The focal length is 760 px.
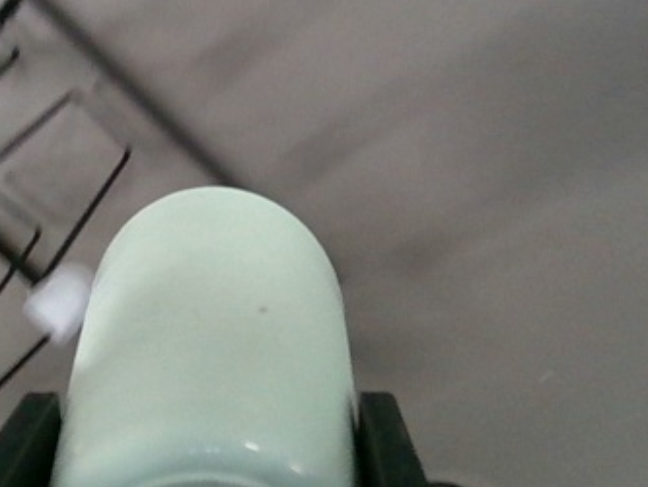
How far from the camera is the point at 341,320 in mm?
178

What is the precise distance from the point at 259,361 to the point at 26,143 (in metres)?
0.302

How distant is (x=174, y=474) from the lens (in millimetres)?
122

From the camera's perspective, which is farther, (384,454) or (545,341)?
(545,341)

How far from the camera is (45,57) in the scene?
1.216 feet

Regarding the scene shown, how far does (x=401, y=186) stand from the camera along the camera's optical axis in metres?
0.396

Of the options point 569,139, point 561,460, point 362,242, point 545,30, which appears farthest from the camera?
point 561,460

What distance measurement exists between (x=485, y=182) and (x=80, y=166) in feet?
0.702

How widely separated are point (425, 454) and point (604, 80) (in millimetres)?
241

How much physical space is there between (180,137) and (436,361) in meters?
0.192

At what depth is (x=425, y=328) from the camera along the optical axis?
1.424 ft

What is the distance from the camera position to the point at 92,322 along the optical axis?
0.568 feet

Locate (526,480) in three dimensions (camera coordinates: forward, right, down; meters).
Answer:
(0.478, 0.119, 0.140)

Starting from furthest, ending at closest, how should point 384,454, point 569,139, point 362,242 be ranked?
1. point 362,242
2. point 569,139
3. point 384,454

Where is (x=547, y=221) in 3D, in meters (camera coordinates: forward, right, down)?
(0.402, 0.114, -0.012)

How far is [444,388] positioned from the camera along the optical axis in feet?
1.482

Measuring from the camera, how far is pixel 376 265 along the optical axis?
418 mm

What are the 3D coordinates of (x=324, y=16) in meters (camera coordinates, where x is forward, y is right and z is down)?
(0.358, 0.000, -0.110)

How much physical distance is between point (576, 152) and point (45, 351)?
32.3 cm

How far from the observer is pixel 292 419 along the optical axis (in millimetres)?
131

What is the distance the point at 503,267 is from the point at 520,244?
0.053ft

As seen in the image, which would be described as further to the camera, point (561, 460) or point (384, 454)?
point (561, 460)

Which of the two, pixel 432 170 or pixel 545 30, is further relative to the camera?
pixel 432 170
